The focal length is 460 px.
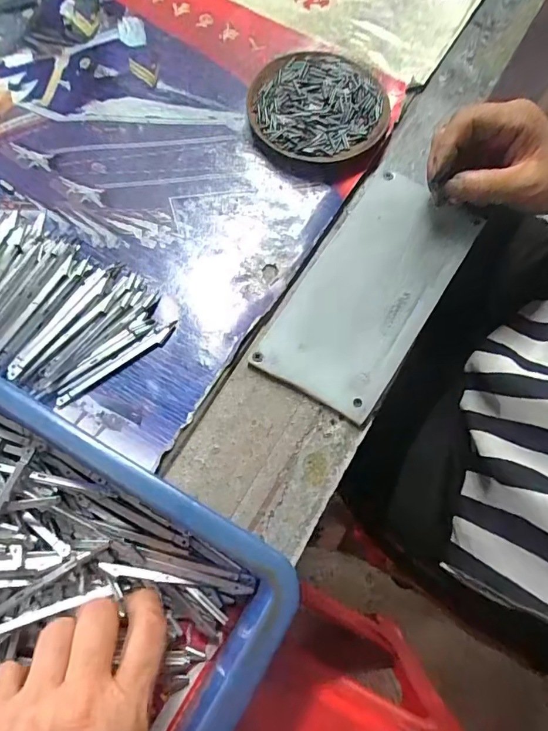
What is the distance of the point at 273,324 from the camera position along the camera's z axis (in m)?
0.335

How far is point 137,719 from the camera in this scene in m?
0.207

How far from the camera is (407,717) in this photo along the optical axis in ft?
1.542

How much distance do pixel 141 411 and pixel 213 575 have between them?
0.391ft

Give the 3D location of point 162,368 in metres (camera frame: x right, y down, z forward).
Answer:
(-0.080, 0.002, 0.328)

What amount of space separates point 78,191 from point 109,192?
24mm

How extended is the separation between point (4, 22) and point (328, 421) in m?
0.451

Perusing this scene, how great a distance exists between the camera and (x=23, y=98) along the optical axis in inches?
15.22

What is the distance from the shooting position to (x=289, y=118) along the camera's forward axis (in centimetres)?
38.2

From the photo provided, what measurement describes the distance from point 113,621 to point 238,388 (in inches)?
6.25

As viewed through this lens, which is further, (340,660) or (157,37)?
(340,660)

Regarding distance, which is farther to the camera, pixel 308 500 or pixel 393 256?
pixel 393 256

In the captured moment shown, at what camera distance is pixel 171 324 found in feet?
1.104

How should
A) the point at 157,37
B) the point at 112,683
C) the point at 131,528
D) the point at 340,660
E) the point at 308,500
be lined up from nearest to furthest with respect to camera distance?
the point at 112,683 → the point at 131,528 → the point at 308,500 → the point at 157,37 → the point at 340,660

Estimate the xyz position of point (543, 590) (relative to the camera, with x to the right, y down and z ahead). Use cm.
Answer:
(14.4, 12.0, 24.3)

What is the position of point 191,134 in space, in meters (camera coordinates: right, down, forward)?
(-0.070, -0.196, 0.387)

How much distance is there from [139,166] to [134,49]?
0.399 feet

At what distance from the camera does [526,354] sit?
36.2 centimetres

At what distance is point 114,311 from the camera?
0.324 metres

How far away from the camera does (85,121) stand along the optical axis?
38.3cm

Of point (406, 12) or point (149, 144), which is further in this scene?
point (406, 12)

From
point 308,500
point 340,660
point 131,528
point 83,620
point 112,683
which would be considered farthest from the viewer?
point 340,660

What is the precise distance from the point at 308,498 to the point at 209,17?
44.3cm
